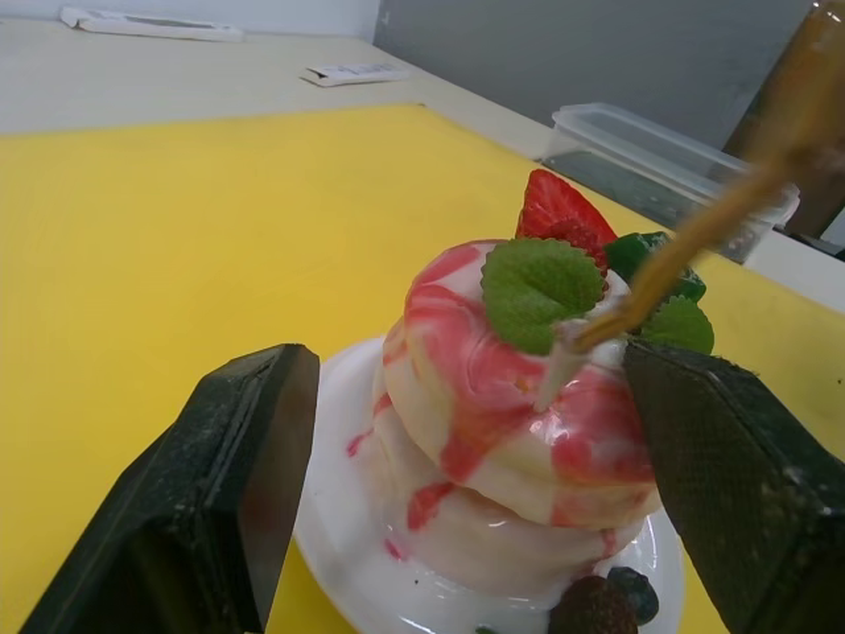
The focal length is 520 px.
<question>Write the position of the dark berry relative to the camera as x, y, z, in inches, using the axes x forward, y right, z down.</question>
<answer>(5.3, 2.1, 2.7)</answer>
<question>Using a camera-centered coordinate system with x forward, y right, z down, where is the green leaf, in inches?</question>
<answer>(4.1, 0.9, -0.3)</answer>
